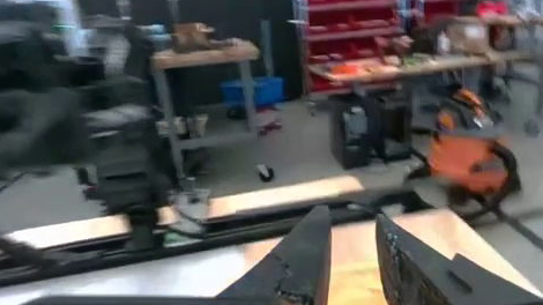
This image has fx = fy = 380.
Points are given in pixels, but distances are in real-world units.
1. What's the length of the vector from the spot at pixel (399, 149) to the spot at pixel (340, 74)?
0.73 m
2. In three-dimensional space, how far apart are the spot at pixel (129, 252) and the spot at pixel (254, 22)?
3.80 m
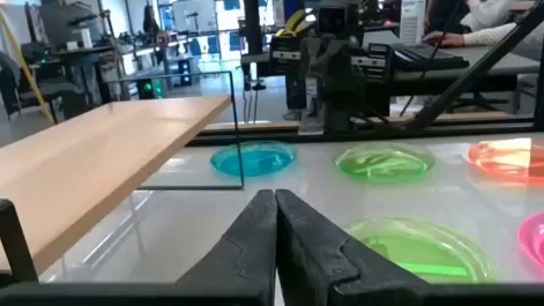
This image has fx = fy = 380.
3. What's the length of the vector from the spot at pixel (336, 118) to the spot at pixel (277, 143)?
0.13 m
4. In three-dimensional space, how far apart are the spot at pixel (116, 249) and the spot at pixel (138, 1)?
4.62 m
